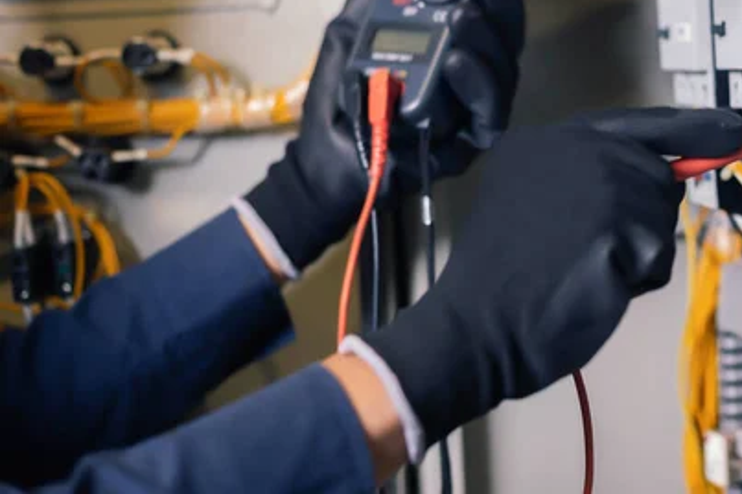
depth at the red wire located at (376, 164): 38.0 in
the black glove located at (547, 260) distance to camera: 32.5 in
further back: the surface at (450, 371) or the surface at (271, 286): The surface at (271, 286)
straight-line distance the black glove located at (547, 260) to the red wire located at (376, 164): 7.0 in
the surface at (374, 56) distance from the surface at (450, 371): 10.6 in
depth of the surface at (374, 56): 40.0 in
depth at the surface at (569, 87): 44.8 in
